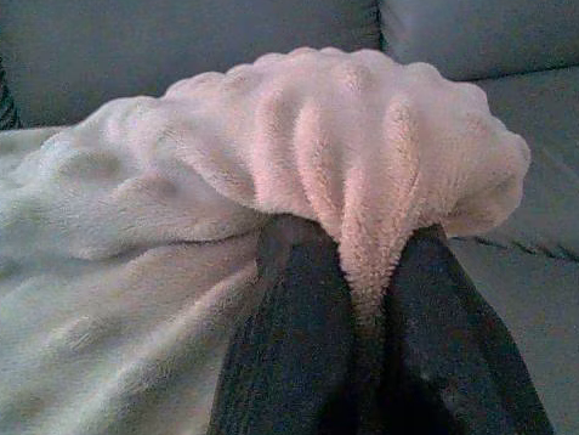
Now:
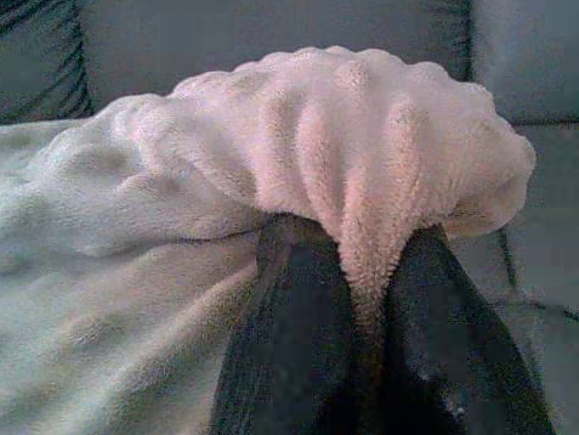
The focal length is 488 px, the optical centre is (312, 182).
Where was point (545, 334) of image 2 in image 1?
[463, 262]
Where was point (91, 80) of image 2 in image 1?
[11, 81]
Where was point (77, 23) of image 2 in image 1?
out of view
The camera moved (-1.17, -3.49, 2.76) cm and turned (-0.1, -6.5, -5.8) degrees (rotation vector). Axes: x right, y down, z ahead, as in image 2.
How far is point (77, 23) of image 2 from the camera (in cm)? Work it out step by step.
Match in image 1: out of view, so can't triangulate
Depth ≈ 65.7 cm
